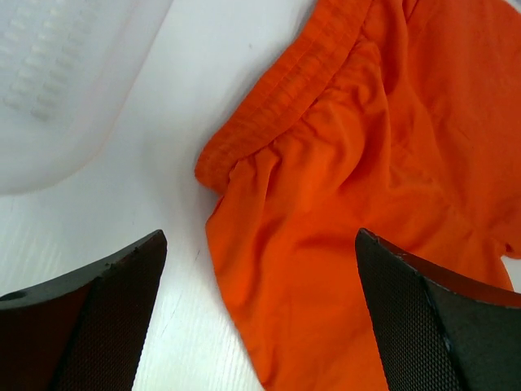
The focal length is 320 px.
Input: Need the left-right offset of the ribbed waistband at (285, 77) wrt the fingertips. Measure in mm.
Output: 23 mm to the right, approximately.
Input: Camera-to-ribbed waistband at (285, 77) range (mm)?
Output: About 250 mm from the camera.
